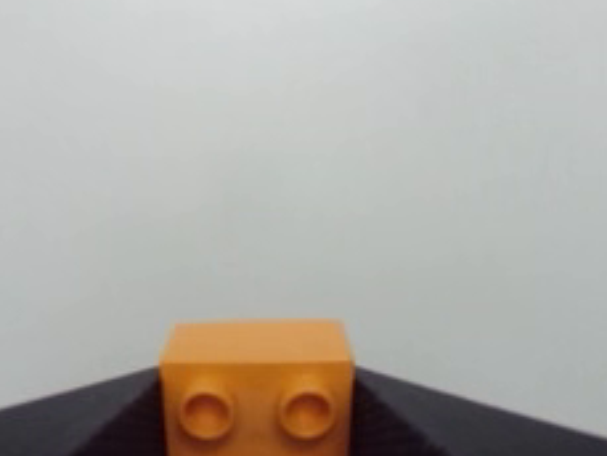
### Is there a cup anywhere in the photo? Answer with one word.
No

### If I drew a straight line from point (491, 3) to the orange duplo brick at (258, 414), how long would it be? Tell me briefly.
Estimated: 14.8 centimeters.

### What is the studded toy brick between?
The two dark gripper fingers

### Depth estimate for the orange duplo brick at (258, 414), please. Tell me briefly.
9.8 centimeters from the camera.

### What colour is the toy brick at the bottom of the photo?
Orange

